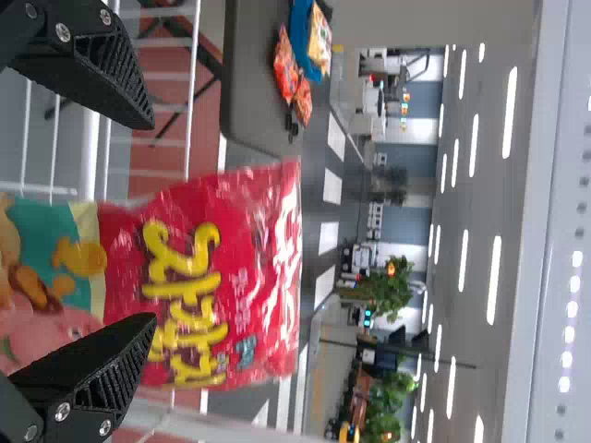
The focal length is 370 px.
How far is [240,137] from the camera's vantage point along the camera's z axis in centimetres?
103.2

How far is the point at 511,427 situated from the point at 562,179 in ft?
0.524

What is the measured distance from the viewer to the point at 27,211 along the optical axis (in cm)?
19.7

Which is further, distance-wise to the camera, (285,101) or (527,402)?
(285,101)

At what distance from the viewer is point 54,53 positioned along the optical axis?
0.335 feet

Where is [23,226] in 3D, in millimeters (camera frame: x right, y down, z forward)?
(-150, 4, 196)

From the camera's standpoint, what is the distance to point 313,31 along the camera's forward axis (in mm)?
1308

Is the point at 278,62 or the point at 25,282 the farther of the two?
the point at 278,62

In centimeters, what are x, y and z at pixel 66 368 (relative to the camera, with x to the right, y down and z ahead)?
(-7.0, 4.5, 10.8)

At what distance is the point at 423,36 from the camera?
1862mm

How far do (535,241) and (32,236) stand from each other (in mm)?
293

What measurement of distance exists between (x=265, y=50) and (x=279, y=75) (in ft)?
0.342

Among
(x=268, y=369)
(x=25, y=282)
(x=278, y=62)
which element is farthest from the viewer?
(x=278, y=62)

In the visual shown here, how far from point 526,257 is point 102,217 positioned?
10.00 inches

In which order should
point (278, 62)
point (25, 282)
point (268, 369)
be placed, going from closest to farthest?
1. point (25, 282)
2. point (268, 369)
3. point (278, 62)

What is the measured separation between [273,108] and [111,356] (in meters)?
1.220

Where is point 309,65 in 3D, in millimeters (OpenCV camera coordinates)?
(39, -597, 1398)

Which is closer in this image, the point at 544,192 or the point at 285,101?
the point at 544,192

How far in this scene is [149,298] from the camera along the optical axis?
0.210 m

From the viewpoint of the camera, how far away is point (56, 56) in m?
0.104

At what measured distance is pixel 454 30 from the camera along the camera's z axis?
1790mm

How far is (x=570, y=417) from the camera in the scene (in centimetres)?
22.1

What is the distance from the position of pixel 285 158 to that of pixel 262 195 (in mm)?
1228
